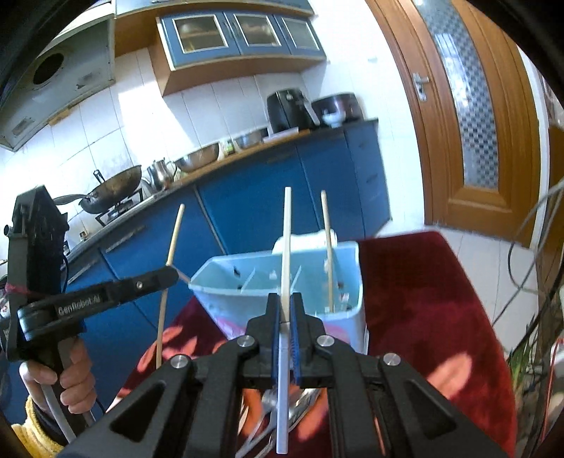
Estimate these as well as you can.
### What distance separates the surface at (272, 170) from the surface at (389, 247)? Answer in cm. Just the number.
57.7

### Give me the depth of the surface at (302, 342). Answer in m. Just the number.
0.080

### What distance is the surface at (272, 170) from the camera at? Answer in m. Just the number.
0.821

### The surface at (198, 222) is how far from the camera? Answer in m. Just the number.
0.685

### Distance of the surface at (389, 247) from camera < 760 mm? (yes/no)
Yes.

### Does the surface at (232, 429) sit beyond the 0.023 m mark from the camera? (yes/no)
Yes.

